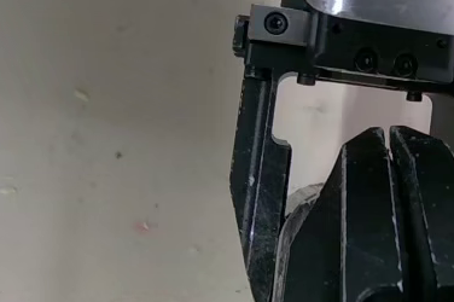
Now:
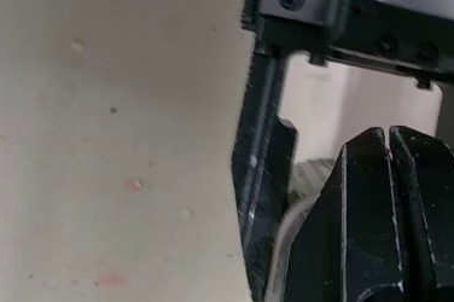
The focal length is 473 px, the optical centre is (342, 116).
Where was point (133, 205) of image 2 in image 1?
[141, 246]
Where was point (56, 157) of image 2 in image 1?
[65, 204]
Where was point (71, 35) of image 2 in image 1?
[75, 86]
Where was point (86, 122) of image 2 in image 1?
[93, 168]
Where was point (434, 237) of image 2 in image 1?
on the gripper
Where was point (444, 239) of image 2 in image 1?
on the gripper
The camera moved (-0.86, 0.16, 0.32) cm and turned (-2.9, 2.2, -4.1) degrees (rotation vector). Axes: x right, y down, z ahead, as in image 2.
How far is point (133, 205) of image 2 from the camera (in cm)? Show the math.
Same point in image 1: (141, 246)
Lens distortion: small
Without the rotation = (141, 246) rotated by (2.9, -2.2, 4.1) degrees = (114, 207)
Parallax in x = 114 - 133 = -19 px
Pixels from centre = 114 - 342 = -228 px
Depth = (focal length * move right - pixels from centre * move ahead) / parallax = (473 * (-0.86) - (-228) * 0.32) / (-19) = (-406.78 - (-72.96)) / (-19) = -333.82 / (-19) = 17.6 cm
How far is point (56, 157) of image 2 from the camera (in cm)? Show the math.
Same point in image 1: (65, 204)
Lens distortion: small
Without the rotation = (65, 204) rotated by (2.9, -2.2, 4.1) degrees = (37, 160)
Parallax in x = 37 - 56 = -19 px
Pixels from centre = 37 - 342 = -305 px
Depth = (focal length * move right - pixels from centre * move ahead) / parallax = (473 * (-0.86) - (-305) * 0.32) / (-19) = (-406.78 - (-97.6)) / (-19) = -309.18 / (-19) = 16.3 cm
